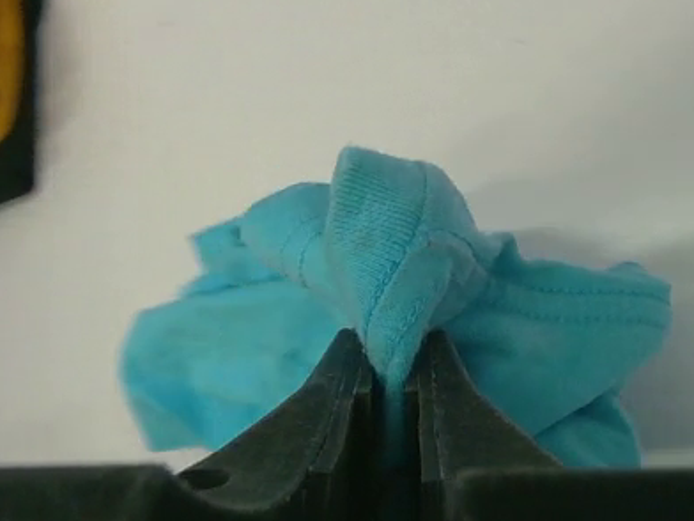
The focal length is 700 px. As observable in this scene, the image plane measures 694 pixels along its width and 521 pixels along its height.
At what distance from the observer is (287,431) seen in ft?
0.299

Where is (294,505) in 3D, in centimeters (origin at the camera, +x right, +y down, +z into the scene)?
(-0.4, 2.1, 6.0)

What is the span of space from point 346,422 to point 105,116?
0.488 metres

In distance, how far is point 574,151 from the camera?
28.2 cm

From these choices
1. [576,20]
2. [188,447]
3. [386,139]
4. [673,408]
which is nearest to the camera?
[673,408]

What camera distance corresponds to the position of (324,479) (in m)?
0.073

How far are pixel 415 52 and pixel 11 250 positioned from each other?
425 millimetres

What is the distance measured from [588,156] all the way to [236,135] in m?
0.227

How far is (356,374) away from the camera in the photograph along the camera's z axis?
0.376 feet

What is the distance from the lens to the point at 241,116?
427mm

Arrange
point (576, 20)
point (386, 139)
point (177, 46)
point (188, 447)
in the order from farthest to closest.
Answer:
point (177, 46) > point (188, 447) > point (386, 139) > point (576, 20)

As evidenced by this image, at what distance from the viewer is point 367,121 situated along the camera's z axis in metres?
0.359

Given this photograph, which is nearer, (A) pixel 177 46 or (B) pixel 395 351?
(B) pixel 395 351

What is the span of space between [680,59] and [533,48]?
6.5 cm

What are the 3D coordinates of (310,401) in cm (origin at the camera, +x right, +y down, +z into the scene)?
(-0.5, 2.0, 10.2)

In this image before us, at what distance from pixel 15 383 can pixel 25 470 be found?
2.039 feet

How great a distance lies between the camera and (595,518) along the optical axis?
3.1cm

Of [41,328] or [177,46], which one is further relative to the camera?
[41,328]

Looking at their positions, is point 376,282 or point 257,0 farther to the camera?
point 257,0

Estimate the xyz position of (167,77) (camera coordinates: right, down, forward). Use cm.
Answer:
(-12.0, -12.3, 48.2)

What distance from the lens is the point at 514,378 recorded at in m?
0.141

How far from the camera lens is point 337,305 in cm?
13.1

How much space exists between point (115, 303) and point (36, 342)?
11.5 cm
